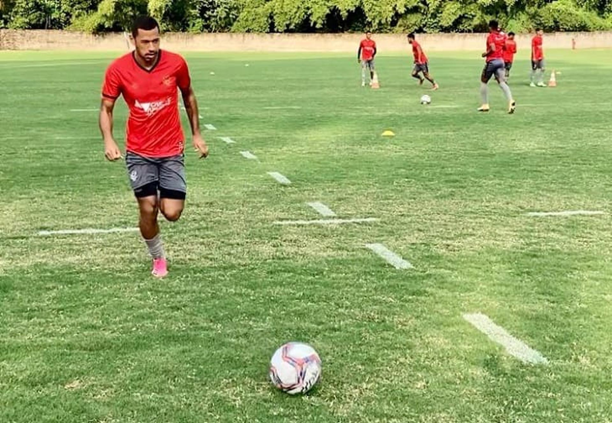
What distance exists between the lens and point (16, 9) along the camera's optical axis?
71.9 meters

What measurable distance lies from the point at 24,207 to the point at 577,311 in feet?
18.5

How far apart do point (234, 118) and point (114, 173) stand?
23.0 feet

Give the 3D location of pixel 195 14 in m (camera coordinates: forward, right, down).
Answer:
(71.31, -9.16, -16.36)

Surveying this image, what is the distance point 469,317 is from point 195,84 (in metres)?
23.7

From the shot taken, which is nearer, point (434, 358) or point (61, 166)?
point (434, 358)

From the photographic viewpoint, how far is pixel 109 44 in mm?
69438

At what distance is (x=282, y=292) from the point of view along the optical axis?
19.2ft

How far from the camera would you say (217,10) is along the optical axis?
70875 mm

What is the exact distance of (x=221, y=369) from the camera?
4484mm

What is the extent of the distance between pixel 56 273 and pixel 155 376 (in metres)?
2.24

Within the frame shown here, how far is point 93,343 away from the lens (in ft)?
16.0

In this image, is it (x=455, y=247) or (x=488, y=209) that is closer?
(x=455, y=247)

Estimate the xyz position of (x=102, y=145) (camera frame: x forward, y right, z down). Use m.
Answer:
(13.35, -3.17, -1.02)

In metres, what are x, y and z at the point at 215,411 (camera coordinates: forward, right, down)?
(3.98, -0.42, 0.93)

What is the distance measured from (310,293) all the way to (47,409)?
7.29 feet

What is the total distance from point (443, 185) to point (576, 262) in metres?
3.46

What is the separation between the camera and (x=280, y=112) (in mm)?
18797

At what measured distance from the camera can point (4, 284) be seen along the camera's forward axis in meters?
6.02

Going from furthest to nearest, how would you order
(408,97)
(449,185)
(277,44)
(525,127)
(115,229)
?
(277,44)
(408,97)
(525,127)
(449,185)
(115,229)

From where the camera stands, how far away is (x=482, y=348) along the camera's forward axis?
477 cm

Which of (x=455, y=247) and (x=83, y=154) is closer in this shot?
(x=455, y=247)

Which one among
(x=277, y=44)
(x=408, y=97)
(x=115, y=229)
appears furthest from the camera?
(x=277, y=44)
